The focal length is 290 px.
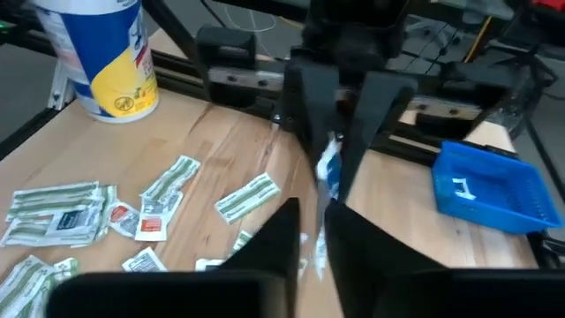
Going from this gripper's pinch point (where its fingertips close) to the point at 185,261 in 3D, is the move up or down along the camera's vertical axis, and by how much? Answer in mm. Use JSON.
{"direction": "down", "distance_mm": 96}

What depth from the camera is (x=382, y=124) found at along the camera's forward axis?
0.177 meters

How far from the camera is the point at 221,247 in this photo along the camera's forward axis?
33.4 centimetres

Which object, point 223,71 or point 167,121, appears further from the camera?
point 167,121

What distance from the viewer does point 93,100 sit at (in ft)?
1.255

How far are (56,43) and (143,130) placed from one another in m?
0.142

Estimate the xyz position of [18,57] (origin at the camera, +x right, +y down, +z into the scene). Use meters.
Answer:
(-0.444, -0.167, 0.468)

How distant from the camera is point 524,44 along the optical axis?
2.113 m

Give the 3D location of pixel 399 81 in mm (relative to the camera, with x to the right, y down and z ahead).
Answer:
(65, -44, 163)

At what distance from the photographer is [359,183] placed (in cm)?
43.2

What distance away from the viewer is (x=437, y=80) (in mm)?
179

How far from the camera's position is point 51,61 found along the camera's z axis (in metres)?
0.473

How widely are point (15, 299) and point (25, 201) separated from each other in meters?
0.110

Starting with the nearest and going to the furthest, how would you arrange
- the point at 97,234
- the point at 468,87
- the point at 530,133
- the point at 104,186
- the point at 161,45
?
the point at 468,87 < the point at 97,234 < the point at 104,186 < the point at 161,45 < the point at 530,133

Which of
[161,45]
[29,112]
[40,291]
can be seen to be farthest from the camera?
[161,45]

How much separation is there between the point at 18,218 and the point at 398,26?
1.361ft

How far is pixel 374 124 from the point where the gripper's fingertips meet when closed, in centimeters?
7.5

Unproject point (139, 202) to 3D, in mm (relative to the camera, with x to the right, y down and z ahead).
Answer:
(-181, 54, 348)

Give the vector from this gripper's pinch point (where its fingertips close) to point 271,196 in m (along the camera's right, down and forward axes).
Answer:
(-0.031, 0.033, 0.280)

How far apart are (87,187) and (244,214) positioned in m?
0.193

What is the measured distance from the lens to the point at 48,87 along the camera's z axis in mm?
440

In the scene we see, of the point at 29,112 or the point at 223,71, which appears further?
the point at 29,112

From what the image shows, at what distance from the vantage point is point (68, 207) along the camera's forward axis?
326 mm

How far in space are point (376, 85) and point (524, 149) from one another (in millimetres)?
2402

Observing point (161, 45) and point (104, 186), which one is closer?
point (104, 186)

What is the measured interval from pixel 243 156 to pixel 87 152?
20.8 centimetres

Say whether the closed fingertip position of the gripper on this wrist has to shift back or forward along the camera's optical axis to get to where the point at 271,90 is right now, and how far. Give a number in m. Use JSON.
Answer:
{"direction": "forward", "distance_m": 0.083}
